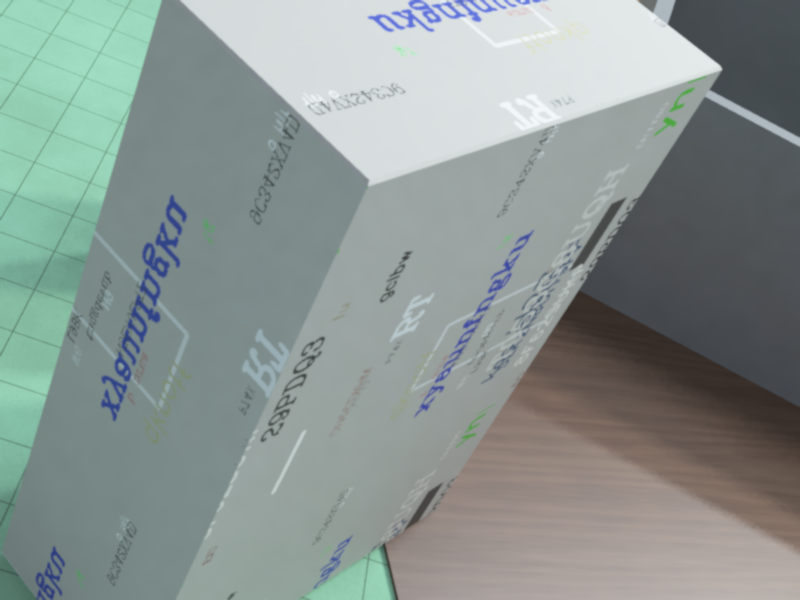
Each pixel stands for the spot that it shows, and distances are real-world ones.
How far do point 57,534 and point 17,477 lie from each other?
0.060 m

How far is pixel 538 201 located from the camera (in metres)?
0.306

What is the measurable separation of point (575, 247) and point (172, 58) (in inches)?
5.61

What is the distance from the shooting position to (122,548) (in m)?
0.333

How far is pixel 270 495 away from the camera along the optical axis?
31.8cm

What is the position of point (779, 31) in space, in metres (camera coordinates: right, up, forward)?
(0.217, 0.153, 0.698)

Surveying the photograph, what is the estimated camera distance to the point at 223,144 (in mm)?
257

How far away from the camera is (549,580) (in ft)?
1.512

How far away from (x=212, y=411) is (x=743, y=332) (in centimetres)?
36.9

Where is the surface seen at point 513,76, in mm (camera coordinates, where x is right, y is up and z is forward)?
(27, 52, 285)

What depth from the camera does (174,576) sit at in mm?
319

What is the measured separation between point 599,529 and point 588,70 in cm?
24.2

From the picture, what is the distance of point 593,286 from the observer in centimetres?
60.1

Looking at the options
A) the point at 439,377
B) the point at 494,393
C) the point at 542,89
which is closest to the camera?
the point at 542,89

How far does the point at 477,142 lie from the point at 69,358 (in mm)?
131

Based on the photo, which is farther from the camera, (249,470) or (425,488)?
(425,488)

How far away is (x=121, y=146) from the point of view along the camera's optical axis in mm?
280

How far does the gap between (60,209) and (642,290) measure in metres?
0.275

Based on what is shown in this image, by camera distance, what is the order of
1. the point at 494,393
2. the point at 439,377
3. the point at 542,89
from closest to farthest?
the point at 542,89
the point at 439,377
the point at 494,393

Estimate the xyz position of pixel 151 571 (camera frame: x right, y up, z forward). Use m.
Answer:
(-0.066, -0.073, 0.326)

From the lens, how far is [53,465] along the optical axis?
34.5 cm

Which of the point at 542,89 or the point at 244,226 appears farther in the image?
the point at 542,89

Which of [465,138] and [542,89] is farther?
[542,89]
